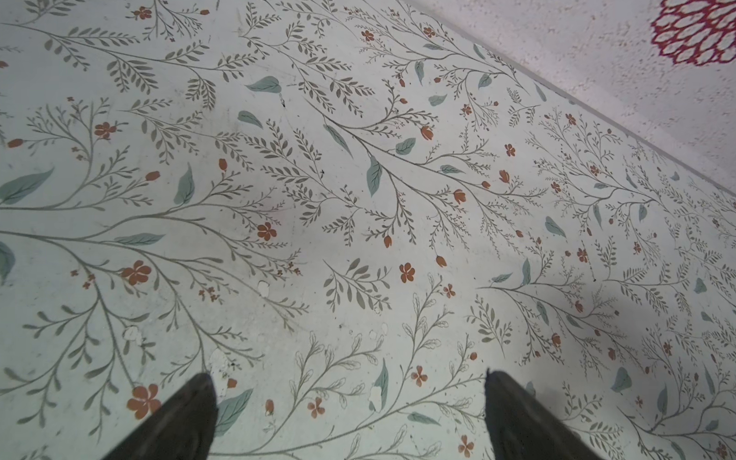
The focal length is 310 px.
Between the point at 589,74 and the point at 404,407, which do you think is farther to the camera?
the point at 589,74

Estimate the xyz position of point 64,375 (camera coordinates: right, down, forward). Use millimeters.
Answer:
(-181, 81, 179)

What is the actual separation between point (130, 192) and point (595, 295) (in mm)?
466

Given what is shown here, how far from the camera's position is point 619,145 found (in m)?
0.48

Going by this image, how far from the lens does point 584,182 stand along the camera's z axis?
1.369ft

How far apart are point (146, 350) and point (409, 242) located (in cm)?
21.4

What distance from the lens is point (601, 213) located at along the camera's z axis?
1.352 feet

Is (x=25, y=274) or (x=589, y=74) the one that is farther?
(x=589, y=74)

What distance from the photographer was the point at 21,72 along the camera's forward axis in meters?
0.21

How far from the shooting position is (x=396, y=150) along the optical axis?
1.040 ft

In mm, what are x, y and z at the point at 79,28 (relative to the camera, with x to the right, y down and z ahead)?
(-235, -155, 232)

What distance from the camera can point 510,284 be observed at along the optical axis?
323 mm

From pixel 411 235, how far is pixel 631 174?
394 mm

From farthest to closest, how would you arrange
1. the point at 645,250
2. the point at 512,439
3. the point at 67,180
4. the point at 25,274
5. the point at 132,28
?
1. the point at 645,250
2. the point at 132,28
3. the point at 67,180
4. the point at 25,274
5. the point at 512,439

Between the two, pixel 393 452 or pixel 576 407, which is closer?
pixel 393 452

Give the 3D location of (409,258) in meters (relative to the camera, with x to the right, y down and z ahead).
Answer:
(0.037, 0.024, 0.288)

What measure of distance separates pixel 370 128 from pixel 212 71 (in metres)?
0.15

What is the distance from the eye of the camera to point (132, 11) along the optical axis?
252 mm

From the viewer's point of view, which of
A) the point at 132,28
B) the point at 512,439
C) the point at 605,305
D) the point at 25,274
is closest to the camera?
the point at 512,439

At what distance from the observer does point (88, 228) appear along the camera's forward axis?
20.1 cm

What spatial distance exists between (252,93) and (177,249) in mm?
145

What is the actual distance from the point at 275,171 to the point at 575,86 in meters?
0.50

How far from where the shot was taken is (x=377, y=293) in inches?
10.51
